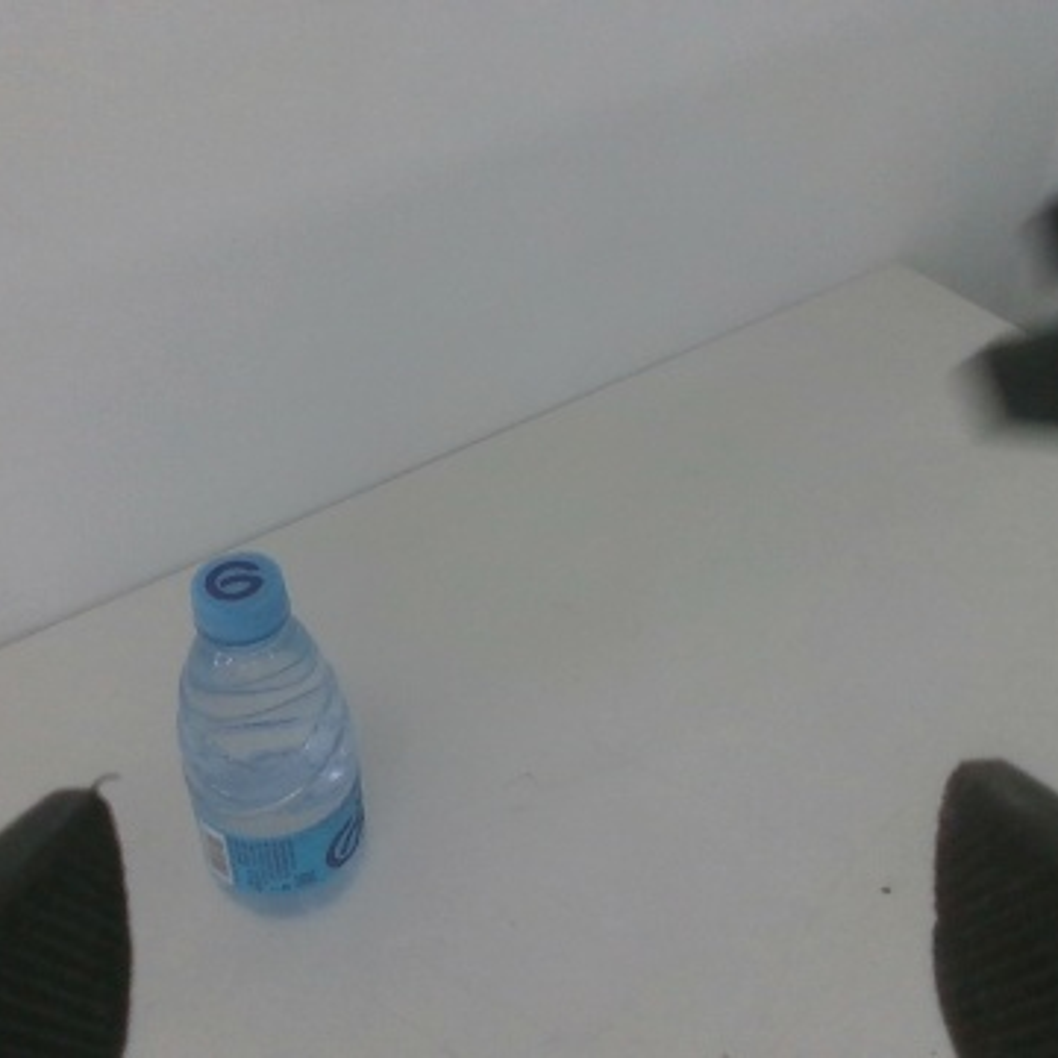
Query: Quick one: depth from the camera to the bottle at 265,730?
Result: About 46.5 centimetres
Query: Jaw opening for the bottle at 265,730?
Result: About 6.3 centimetres
